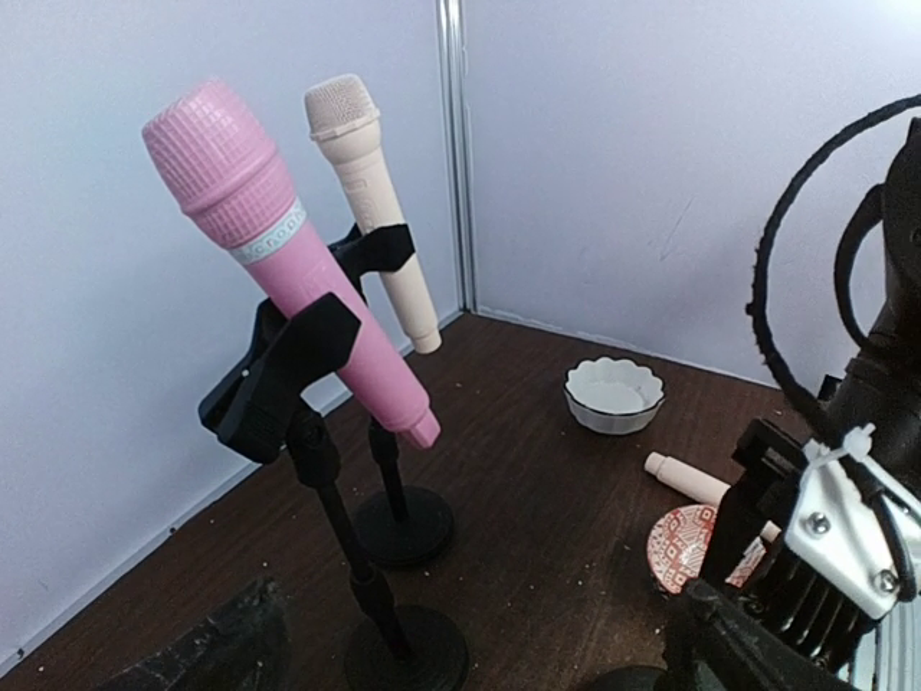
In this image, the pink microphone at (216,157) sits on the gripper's left.
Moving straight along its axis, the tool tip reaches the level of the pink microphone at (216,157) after 9.4 cm.
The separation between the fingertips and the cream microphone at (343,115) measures 28.5 cm.
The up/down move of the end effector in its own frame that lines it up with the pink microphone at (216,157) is 9.2 cm up.
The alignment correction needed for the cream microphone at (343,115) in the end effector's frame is 8.6 cm left and 11.5 cm up.
